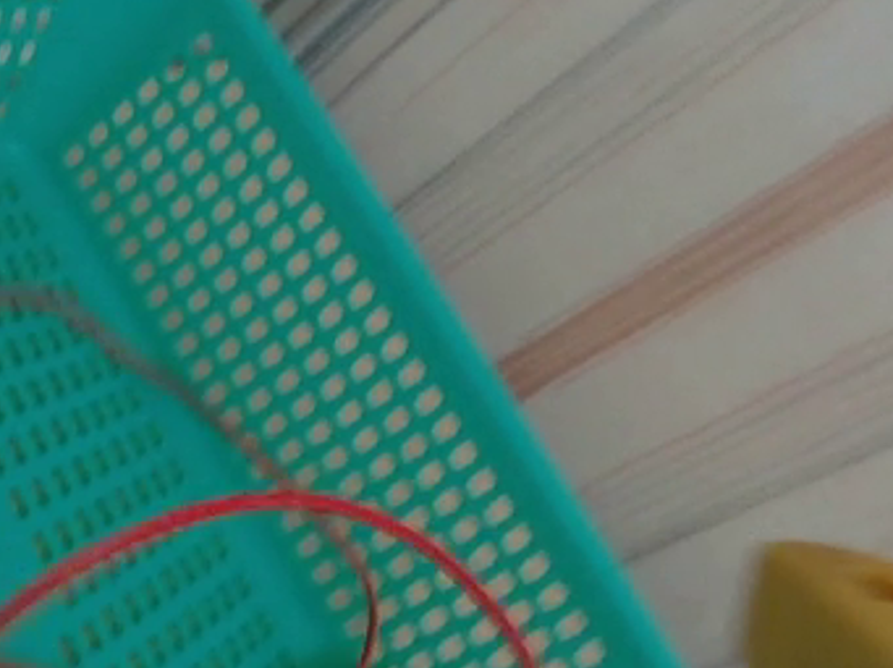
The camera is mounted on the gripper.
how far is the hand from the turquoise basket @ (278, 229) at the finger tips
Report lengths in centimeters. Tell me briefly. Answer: About 27.1cm from the turquoise basket @ (278, 229).
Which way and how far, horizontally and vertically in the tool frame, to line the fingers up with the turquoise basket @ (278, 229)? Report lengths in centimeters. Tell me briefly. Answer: You'd move 1.7cm to the left and 9.0cm down.
